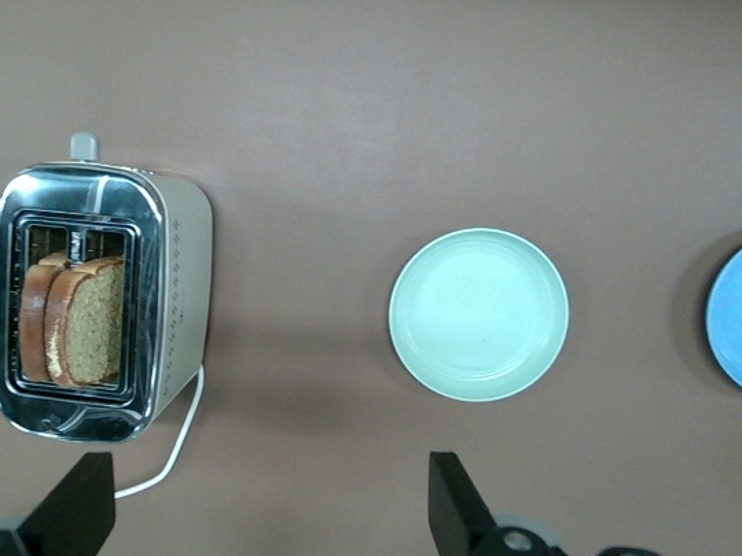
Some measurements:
Input: How far should the end effector advance along its axis to be level with the toaster @ (180, 297)? Tell me briefly.
Output: It's 35cm.
Input: Need the left-right offset of the toaster @ (180, 297) wrt the fingertips. Tell me briefly.
Output: My estimate is 11cm left.
